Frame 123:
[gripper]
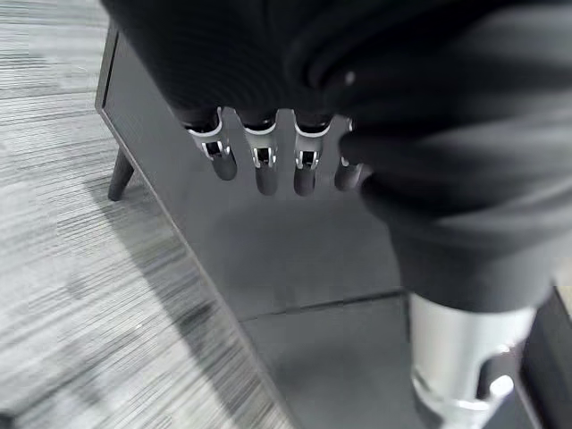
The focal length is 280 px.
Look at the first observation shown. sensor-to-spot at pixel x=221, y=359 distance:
63.8 cm.
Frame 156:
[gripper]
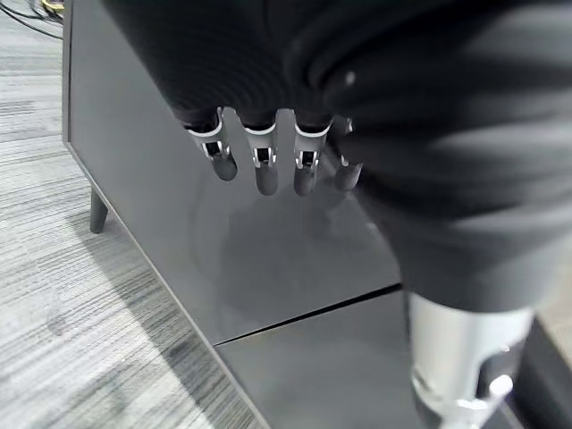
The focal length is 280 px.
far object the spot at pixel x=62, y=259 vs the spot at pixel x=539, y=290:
The spot at pixel x=62, y=259.
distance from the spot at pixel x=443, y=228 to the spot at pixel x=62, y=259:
66.1 cm.
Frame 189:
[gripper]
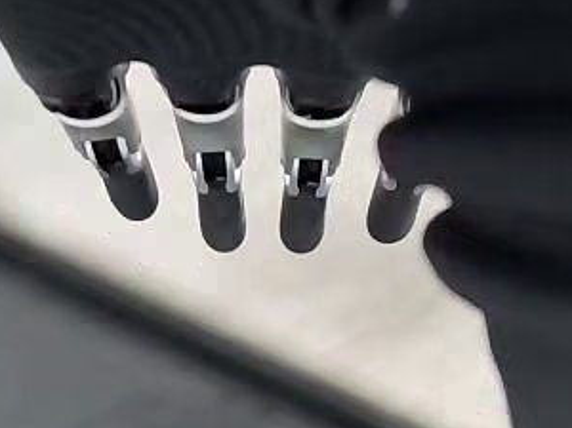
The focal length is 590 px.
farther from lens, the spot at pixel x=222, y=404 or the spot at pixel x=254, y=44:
The spot at pixel x=222, y=404.
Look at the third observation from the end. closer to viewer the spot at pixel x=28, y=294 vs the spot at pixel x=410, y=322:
The spot at pixel x=410, y=322.
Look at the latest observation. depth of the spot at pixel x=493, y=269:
7.0 cm.
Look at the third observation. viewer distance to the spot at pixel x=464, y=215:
7.3 cm.
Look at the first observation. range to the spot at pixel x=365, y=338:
26.6 cm.
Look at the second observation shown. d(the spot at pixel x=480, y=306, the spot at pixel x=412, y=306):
2.0 cm.
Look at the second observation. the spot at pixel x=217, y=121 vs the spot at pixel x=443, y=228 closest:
The spot at pixel x=443, y=228.
